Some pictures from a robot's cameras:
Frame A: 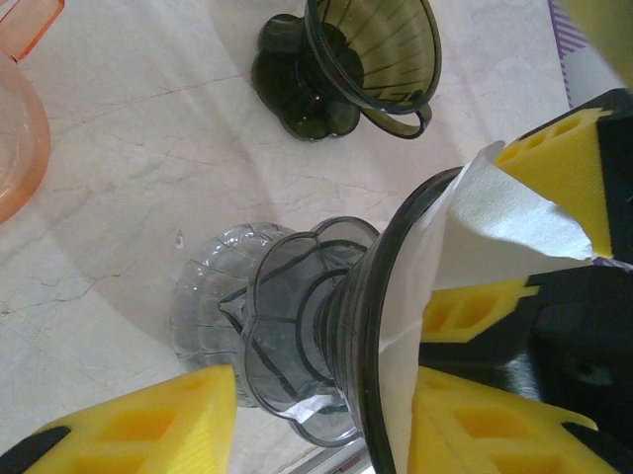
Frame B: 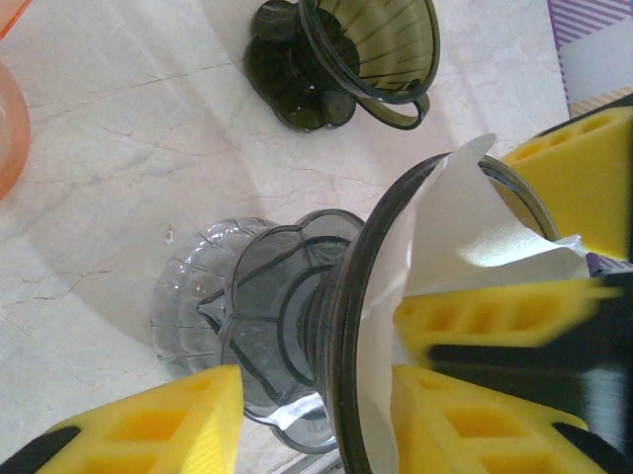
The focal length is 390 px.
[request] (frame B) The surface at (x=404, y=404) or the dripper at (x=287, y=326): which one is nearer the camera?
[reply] The surface at (x=404, y=404)
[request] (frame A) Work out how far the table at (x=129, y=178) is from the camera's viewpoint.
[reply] ~21.8 centimeters
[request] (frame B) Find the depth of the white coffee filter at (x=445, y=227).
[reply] ~9.9 centimeters
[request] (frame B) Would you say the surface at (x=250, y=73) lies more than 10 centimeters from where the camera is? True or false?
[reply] True
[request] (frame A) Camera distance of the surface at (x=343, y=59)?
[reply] ~28.5 centimeters
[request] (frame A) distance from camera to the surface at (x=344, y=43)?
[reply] ~28.0 centimeters
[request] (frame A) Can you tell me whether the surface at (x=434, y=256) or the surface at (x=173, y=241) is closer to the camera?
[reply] The surface at (x=434, y=256)
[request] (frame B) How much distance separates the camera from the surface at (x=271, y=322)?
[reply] ~14.8 centimeters
